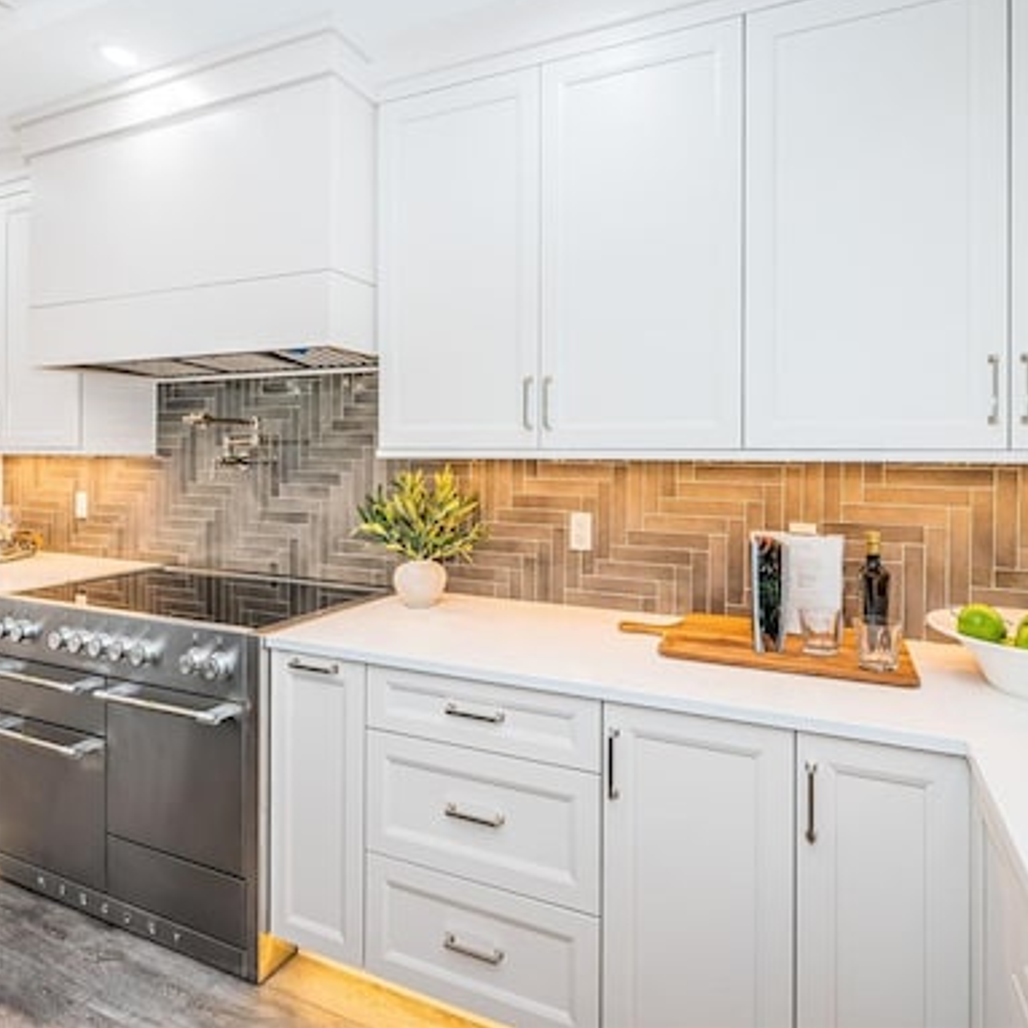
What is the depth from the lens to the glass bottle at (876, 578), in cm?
160.1
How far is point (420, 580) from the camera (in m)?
2.16
